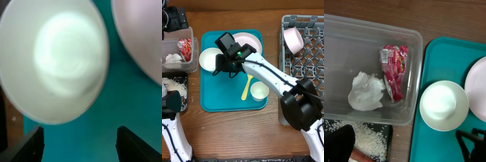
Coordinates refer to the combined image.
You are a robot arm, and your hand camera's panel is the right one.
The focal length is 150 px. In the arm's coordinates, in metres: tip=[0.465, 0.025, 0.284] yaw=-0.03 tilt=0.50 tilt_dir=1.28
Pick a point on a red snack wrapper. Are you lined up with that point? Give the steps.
Red snack wrapper: pixel (394, 67)
Going straight down, the gripper lands at: (403, 96)
Offset right in the image ~ -0.023 m
Offset up in the image ~ 0.073 m
Image right, in the arm's axes = (cos(yaw), sin(yaw)) = (cos(-0.03), sin(-0.03)) = (1.000, -0.030)
Image up, in the arm's axes = (-sin(yaw), cos(yaw)) = (0.030, 1.000)
Move = offset right * image right + offset up * image up = -0.023 * (1.000, -0.030) + 0.073 * (0.030, 1.000) = (-0.021, 0.074) m
Target = tip + move = (0.465, 0.025) + (-0.021, 0.074) = (0.444, 0.099) m
Distance to move = sqrt((-0.021)**2 + 0.074**2) = 0.077 m
Lined up (within 0.02 m)? 0.077 >= 0.02, so no
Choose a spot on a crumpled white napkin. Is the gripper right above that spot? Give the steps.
Crumpled white napkin: pixel (367, 92)
Going straight down, the gripper lands at: (403, 96)
Offset right in the image ~ -0.080 m
Offset up in the image ~ 0.015 m
Image right, in the arm's axes = (cos(yaw), sin(yaw)) = (cos(-0.03), sin(-0.03)) = (1.000, -0.030)
Image up, in the arm's axes = (-sin(yaw), cos(yaw)) = (0.030, 1.000)
Move = offset right * image right + offset up * image up = -0.080 * (1.000, -0.030) + 0.015 * (0.030, 1.000) = (-0.080, 0.017) m
Target = tip + move = (0.465, 0.025) + (-0.080, 0.017) = (0.385, 0.042) m
Distance to move = sqrt((-0.080)**2 + 0.017**2) = 0.082 m
Lined up (within 0.02 m)? 0.082 >= 0.02, so no
